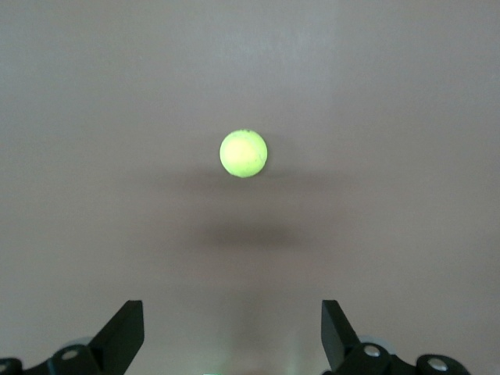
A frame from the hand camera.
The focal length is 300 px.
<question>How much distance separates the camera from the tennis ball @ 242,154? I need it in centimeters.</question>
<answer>Close to 39.8 centimeters.</answer>
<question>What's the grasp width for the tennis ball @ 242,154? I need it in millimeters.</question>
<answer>Something like 66 millimeters.</answer>
